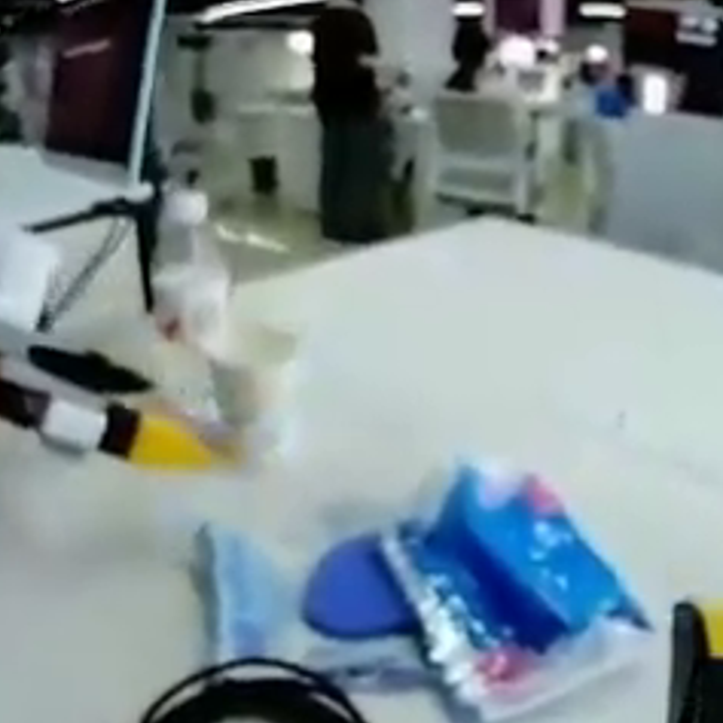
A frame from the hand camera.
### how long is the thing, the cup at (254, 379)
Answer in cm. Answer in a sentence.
Along its longest axis, the cup at (254, 379) measures 10.6 cm.

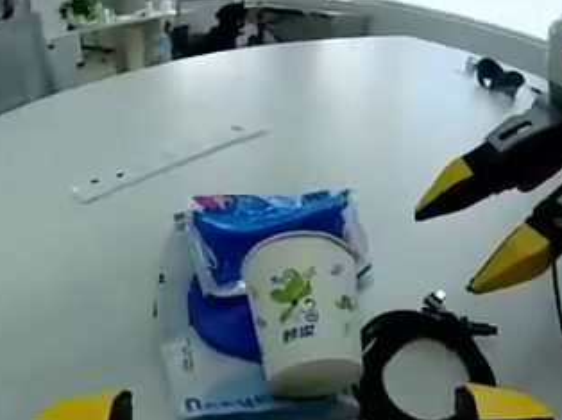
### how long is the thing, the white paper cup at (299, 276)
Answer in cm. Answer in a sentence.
Along its longest axis, the white paper cup at (299, 276) measures 9.6 cm.

